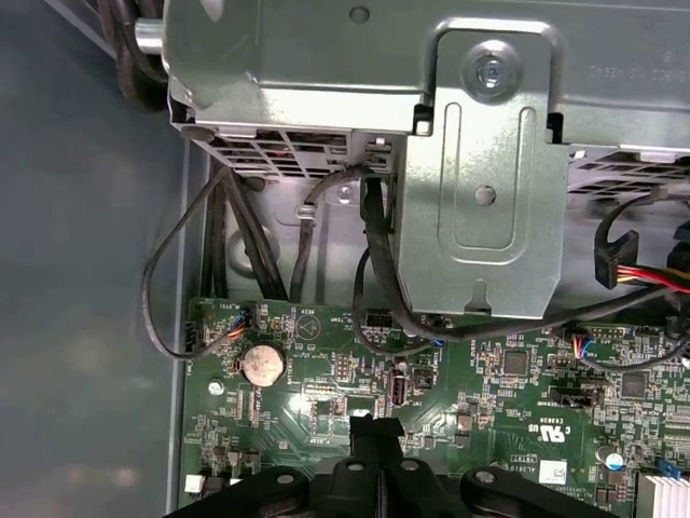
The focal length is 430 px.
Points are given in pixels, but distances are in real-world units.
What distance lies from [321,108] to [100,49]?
0.240 ft

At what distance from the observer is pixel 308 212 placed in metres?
0.219

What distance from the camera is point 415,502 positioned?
0.290 ft

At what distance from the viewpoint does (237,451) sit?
0.693 ft

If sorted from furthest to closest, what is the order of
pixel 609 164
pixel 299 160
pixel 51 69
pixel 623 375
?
pixel 623 375
pixel 299 160
pixel 609 164
pixel 51 69

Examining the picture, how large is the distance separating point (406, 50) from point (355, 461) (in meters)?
0.116

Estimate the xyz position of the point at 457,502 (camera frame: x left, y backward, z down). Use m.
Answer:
(-0.024, -0.089, 0.050)

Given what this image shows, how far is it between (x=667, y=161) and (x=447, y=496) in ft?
0.400

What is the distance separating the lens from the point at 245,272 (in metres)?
0.226

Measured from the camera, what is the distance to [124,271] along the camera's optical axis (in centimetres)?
15.6

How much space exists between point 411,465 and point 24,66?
0.138 meters

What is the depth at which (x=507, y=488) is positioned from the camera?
9.7 cm

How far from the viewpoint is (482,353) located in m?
0.208

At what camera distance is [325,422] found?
0.210 metres

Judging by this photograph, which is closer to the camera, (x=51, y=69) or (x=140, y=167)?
(x=51, y=69)

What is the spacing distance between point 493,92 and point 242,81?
74 millimetres

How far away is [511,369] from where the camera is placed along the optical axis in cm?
20.7

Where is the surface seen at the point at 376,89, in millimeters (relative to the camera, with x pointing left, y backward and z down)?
(-9, -126, -52)

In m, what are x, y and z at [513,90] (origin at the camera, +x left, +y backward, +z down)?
(-0.050, -0.124, -0.051)

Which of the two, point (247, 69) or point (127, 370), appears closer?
point (247, 69)

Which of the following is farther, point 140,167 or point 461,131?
point 140,167

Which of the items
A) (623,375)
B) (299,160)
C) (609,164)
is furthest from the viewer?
(623,375)

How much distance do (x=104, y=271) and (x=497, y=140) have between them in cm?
13.4
